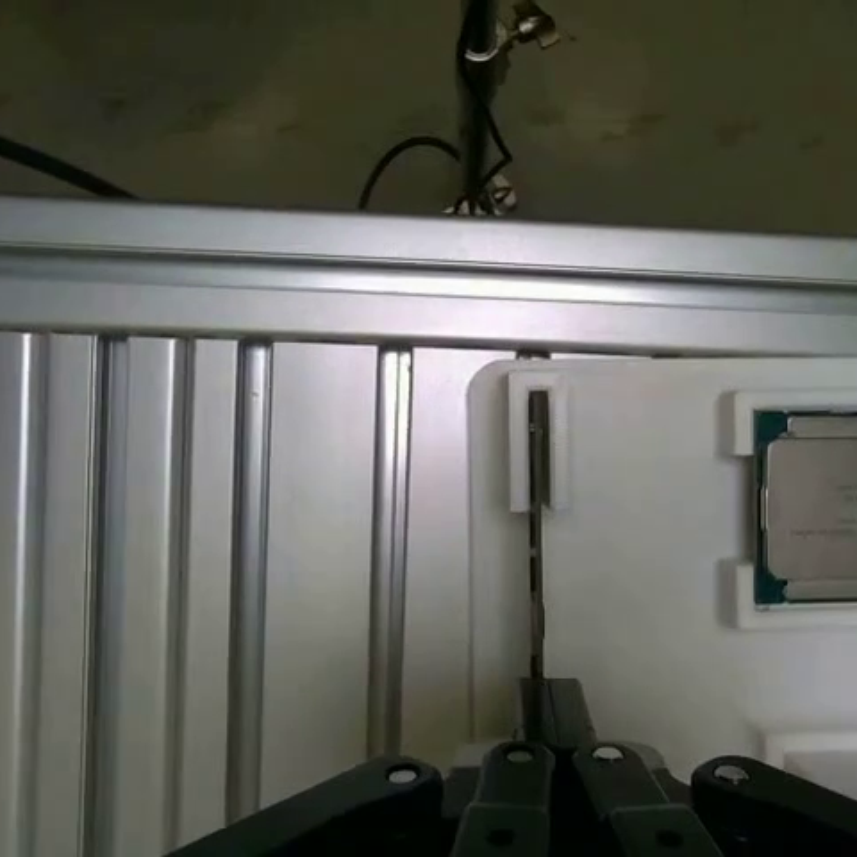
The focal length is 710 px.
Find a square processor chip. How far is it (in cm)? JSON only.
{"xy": [838, 474], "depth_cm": 18.6}
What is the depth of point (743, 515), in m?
0.197
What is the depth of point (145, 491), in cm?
19.6
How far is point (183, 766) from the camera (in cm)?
19.6
